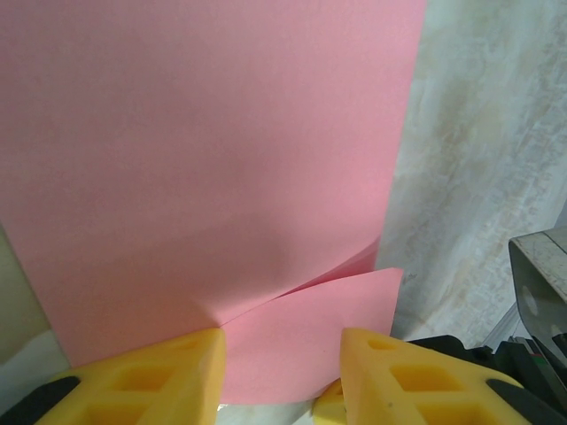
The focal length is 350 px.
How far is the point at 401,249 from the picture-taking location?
15.3 cm

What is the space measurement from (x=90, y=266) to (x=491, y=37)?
0.528 ft

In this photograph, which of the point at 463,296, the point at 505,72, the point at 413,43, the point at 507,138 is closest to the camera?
the point at 413,43

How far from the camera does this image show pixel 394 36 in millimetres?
97

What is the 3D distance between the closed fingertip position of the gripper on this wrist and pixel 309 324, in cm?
3.0

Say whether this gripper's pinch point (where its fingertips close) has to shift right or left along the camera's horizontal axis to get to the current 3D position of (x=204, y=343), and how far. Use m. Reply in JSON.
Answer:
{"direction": "left", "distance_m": 0.018}

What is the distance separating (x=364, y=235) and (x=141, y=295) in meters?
0.081

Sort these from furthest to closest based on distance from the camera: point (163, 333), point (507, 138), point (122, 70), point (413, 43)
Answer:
point (507, 138)
point (413, 43)
point (163, 333)
point (122, 70)

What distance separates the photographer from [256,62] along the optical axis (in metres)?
0.070

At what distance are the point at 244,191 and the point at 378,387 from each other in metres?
0.048

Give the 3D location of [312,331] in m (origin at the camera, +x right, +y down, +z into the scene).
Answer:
(0.012, 0.042, 0.125)

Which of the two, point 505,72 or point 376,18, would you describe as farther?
point 505,72

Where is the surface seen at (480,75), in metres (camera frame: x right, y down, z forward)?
(0.084, -0.058, 0.143)

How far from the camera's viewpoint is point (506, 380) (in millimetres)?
64

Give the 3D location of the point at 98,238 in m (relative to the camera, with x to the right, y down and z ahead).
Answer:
(-0.032, 0.004, 0.062)

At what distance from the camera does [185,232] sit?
0.242 feet

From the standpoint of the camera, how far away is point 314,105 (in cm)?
8.6

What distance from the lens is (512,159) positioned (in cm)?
22.1

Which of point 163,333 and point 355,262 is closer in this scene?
point 163,333

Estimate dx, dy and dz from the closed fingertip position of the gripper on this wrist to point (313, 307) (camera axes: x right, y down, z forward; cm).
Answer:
(1.1, -0.3, 2.5)

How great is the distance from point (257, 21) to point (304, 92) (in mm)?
20

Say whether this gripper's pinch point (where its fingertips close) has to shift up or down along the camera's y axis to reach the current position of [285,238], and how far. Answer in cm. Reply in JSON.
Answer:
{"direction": "up", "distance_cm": 2.8}

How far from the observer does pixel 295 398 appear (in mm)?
135

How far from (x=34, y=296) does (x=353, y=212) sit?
89 mm

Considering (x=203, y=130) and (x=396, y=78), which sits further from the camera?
(x=396, y=78)

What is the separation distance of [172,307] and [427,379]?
0.186ft

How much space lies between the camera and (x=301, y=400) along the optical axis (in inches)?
5.38
